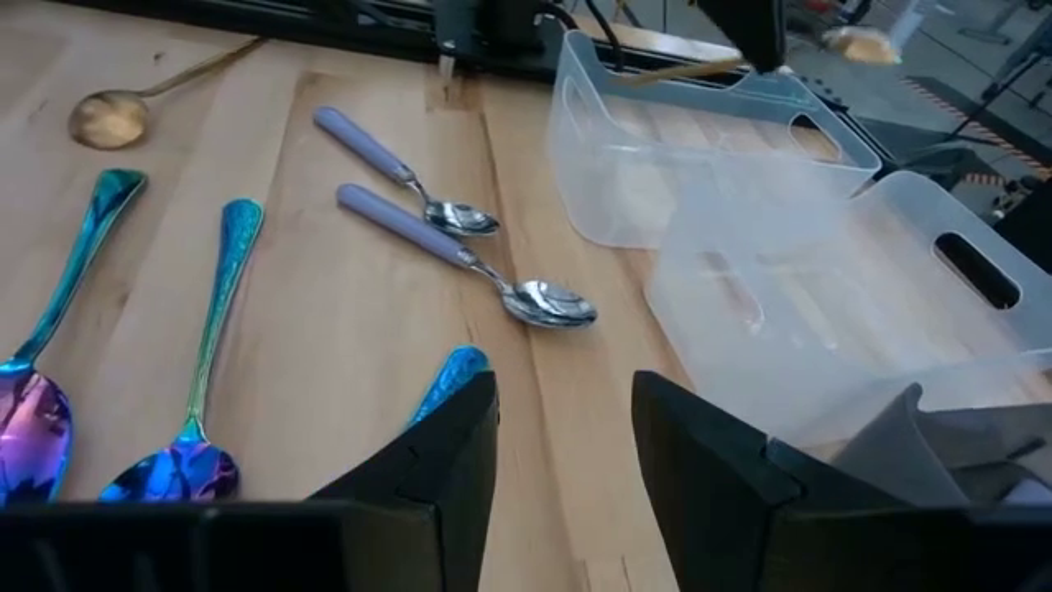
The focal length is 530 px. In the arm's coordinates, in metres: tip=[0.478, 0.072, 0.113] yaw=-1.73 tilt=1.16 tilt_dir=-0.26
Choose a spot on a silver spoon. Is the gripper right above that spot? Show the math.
Silver spoon: at (543, 303)
Spot straight below the gripper: (474, 580)
Gap right in the picture ≈ 0.025 m
Gap up in the picture ≈ 0.131 m
Picture right, in the arm's axes = (cos(yaw), sin(yaw)) = (cos(-1.73), sin(-1.73)) = (-0.159, -0.987)
Picture up, in the arm's axes = (-sin(yaw), cos(yaw)) = (0.987, -0.159)
Move = gap right · picture right + gap up · picture up = 0.025 · (-0.159, -0.987) + 0.131 · (0.987, -0.159) = (0.125, -0.046) m
Goal = tip + move = (0.478, 0.072) + (0.125, -0.046) = (0.603, 0.026) m
Distance to move = √(0.125² + (-0.046)²) = 0.133 m
Lined up (within 0.02 m)? 0.133 ≥ 0.02, so no
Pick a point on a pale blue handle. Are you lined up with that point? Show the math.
Pale blue handle: at (331, 120)
Spot straight below the gripper: (474, 580)
Gap right in the picture ≈ -0.115 m
Gap up in the picture ≈ 0.260 m
Picture right, in the arm's axes = (cos(yaw), sin(yaw)) = (cos(-1.73), sin(-1.73)) = (-0.159, -0.987)
Picture up, in the arm's axes = (-sin(yaw), cos(yaw)) = (0.987, -0.159)
Move = gap right · picture right + gap up · picture up = -0.115 · (-0.159, -0.987) + 0.260 · (0.987, -0.159) = (0.275, 0.072) m
Goal = tip + move = (0.478, 0.072) + (0.275, 0.072) = (0.753, 0.144) m
Distance to move = √(0.275² + 0.072²) = 0.284 m
Lined up (within 0.02 m)? 0.284 ≥ 0.02, so no
